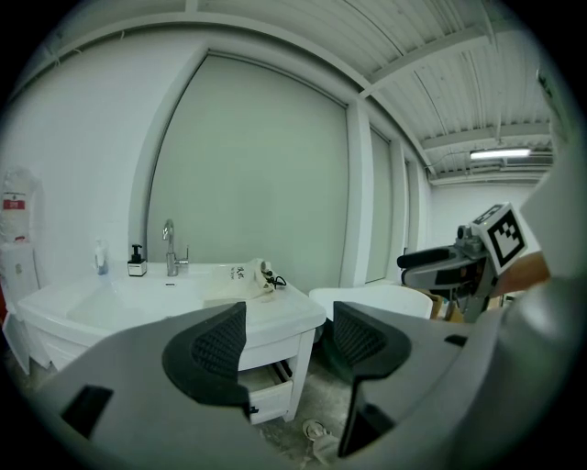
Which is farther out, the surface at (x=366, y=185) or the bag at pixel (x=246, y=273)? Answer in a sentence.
Of the surface at (x=366, y=185) and the bag at pixel (x=246, y=273), the more distant from the viewpoint is the surface at (x=366, y=185).
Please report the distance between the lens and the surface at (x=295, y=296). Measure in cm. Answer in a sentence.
From the lens, the surface at (x=295, y=296) is about 50.1 cm away.
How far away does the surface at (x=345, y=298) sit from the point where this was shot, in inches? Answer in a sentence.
Along the camera's viewing axis, the surface at (x=345, y=298) is 38.0 in out.
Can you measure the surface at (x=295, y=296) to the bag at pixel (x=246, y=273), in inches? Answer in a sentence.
Measured point to point, the surface at (x=295, y=296) and the bag at pixel (x=246, y=273) are 8.8 in apart.
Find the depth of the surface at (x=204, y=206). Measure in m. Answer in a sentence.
The range from the camera to the surface at (x=204, y=206) is 0.751 m.
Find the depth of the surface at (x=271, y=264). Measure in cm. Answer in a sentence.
In this image, the depth of the surface at (x=271, y=264) is roughly 98.3 cm.
